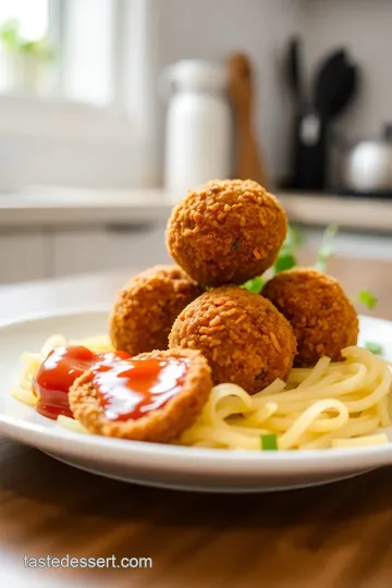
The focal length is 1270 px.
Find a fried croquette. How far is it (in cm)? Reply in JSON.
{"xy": [155, 418], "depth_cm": 47.5}
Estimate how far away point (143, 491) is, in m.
0.483
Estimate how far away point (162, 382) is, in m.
0.483
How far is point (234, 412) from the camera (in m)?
0.500
